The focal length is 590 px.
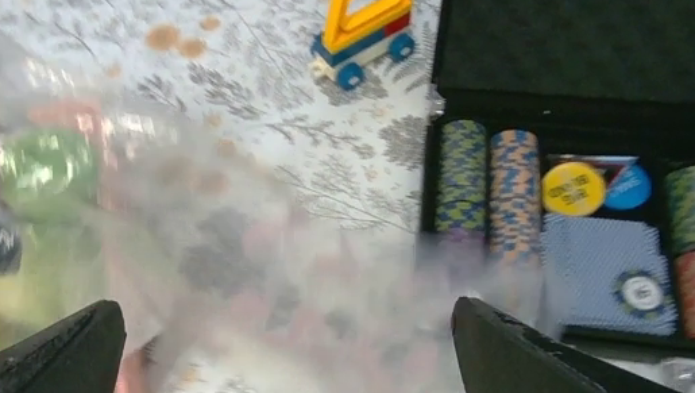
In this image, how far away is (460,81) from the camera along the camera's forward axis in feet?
1.78

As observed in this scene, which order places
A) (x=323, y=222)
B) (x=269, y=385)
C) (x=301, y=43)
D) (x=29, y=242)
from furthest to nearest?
(x=301, y=43) → (x=323, y=222) → (x=269, y=385) → (x=29, y=242)

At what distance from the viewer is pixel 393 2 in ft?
1.87

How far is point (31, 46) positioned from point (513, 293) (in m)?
0.58

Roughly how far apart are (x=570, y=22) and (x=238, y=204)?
320mm

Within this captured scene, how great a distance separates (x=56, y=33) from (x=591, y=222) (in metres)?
0.60

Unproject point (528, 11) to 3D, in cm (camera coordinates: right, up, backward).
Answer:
(14.5, 14.9, -50.0)

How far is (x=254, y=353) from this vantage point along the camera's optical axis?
47.1cm

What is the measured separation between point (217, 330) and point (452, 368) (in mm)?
195

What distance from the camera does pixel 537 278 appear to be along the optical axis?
0.46m

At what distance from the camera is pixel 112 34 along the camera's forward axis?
0.65 metres

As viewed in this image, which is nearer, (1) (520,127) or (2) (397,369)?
(2) (397,369)

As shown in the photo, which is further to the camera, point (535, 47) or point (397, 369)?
point (535, 47)

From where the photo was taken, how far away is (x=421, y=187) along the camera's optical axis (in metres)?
0.51

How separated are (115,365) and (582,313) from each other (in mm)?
405

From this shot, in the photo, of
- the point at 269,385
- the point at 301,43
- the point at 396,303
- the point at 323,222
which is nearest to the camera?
the point at 269,385

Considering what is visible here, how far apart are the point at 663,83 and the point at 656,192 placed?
9.3 cm

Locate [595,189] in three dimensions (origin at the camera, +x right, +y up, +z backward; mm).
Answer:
(209, 4, -517)

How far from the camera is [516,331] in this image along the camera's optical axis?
0.384ft

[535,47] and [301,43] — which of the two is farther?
[301,43]

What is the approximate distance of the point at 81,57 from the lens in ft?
2.08

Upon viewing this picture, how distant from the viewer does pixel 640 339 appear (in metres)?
0.44

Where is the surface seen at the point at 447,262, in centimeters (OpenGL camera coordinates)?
(7.8, -5.3, -46.8)
